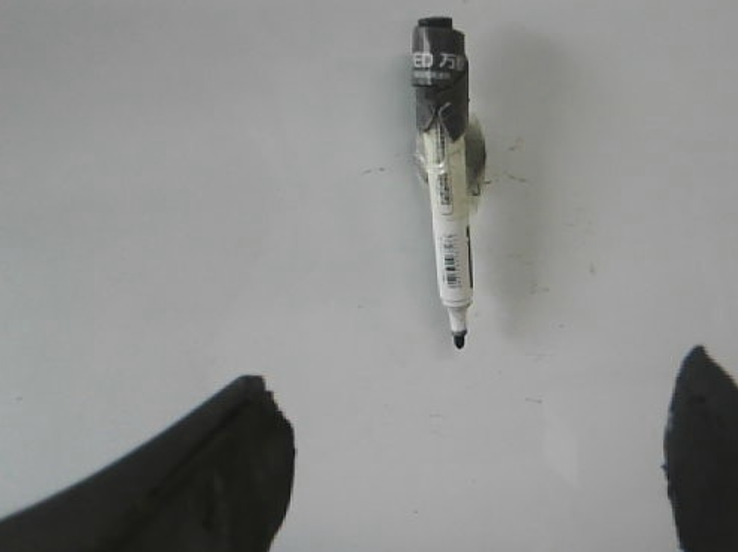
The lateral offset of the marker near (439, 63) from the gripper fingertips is 11 millimeters left.
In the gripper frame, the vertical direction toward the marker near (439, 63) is up.
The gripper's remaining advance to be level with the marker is 173 millimeters.
